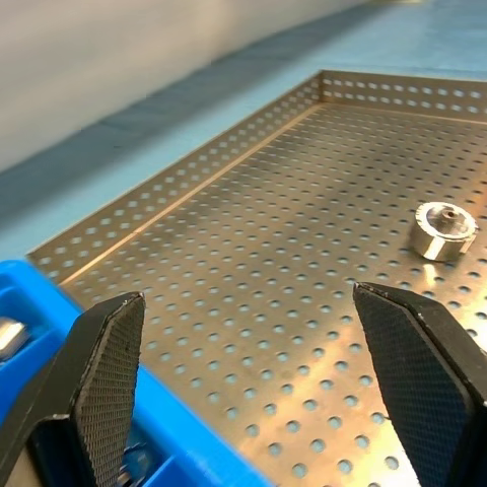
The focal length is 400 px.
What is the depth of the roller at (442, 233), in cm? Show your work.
True span ≈ 4.0 cm
Opposite edges: (434, 261), (451, 204)
Span in pixels = √((451 − 434)² + (261 − 204)²) = 59 px
Depth = focal length × true span / span in pixels = 400 × 4.0 / 59 = 27.1 cm
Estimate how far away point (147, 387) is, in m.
0.179
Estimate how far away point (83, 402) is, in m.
0.065
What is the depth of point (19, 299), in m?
0.261
